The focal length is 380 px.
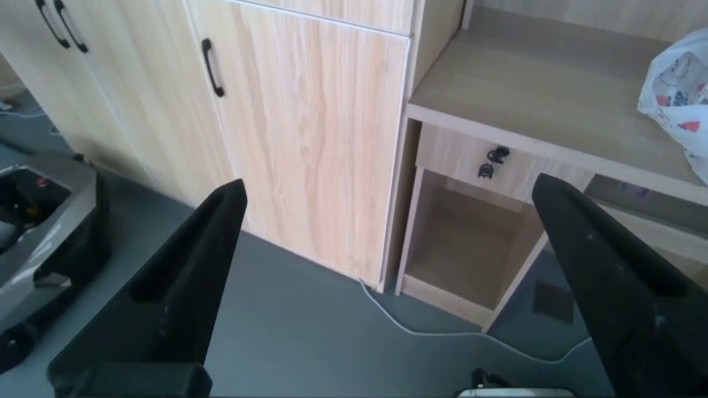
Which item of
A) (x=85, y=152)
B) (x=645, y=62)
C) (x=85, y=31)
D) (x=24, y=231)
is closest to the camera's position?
(x=645, y=62)

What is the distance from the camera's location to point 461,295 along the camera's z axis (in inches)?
36.23

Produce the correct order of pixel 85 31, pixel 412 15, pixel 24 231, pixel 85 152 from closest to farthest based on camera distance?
pixel 412 15 < pixel 85 31 < pixel 24 231 < pixel 85 152

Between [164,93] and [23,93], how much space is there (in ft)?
3.508

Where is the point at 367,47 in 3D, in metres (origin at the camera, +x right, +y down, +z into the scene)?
(0.019, -0.219, 0.556)

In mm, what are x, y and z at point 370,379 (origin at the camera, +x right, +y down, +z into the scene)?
(38, 426, 889)

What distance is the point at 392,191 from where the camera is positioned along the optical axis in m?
0.731

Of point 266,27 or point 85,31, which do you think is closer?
point 266,27

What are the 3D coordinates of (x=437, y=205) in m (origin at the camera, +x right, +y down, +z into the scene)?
(0.236, 0.020, 1.085)

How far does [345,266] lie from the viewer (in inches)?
38.14

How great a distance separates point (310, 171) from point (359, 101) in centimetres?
21.3

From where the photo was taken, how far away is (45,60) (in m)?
0.930

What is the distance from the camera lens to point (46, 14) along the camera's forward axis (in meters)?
0.805

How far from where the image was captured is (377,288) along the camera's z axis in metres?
0.995

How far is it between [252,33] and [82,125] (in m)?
0.761

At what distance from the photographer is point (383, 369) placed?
0.904m

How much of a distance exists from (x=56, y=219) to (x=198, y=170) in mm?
350

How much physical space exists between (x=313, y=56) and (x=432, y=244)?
59.7cm

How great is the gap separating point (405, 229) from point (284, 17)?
519 millimetres

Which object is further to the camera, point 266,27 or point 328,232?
point 328,232

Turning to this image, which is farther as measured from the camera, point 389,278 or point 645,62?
point 389,278

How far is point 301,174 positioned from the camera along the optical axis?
2.626ft

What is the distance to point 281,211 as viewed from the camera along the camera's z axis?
36.36 inches
